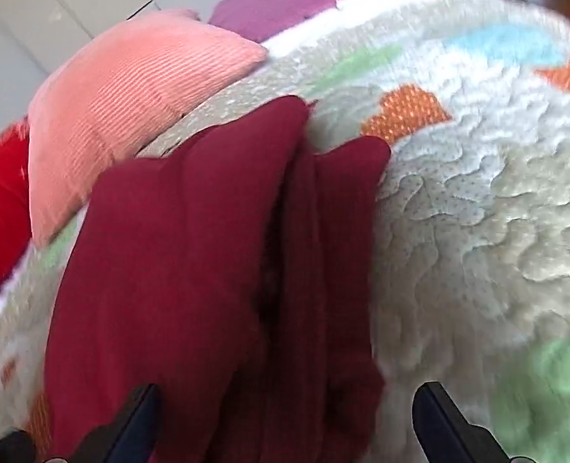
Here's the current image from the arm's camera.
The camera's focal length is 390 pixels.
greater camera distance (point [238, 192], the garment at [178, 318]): point [238, 192]
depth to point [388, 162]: 20 cm
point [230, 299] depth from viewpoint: 13 cm
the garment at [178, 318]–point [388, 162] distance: 13 cm
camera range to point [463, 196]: 16 cm
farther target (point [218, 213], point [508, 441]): point [218, 213]
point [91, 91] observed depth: 44 cm
